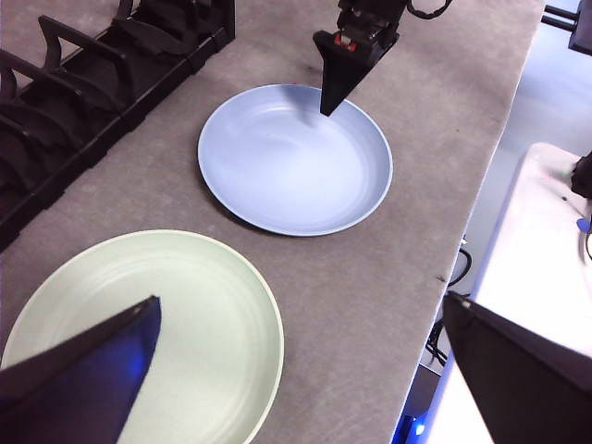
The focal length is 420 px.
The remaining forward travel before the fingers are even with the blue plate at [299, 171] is 33 cm.
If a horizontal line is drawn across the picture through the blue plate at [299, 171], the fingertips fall below it.
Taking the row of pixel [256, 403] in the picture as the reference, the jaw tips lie above it.
